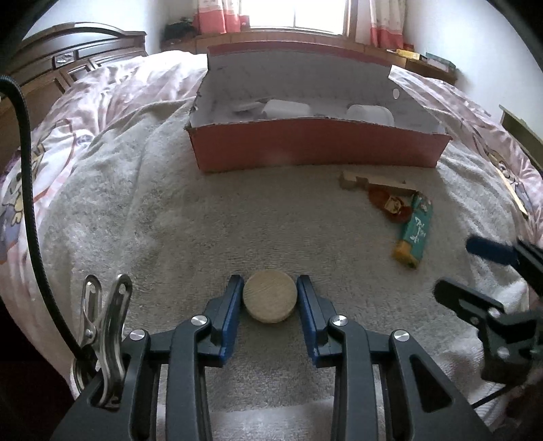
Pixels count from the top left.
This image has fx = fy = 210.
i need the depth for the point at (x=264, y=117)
7.5 in
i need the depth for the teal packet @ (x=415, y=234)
5.2 in
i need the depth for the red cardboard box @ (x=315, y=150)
6.6 in
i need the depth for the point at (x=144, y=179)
6.6 in
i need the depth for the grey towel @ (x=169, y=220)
5.8 in
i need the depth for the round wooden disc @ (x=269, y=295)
4.3 in
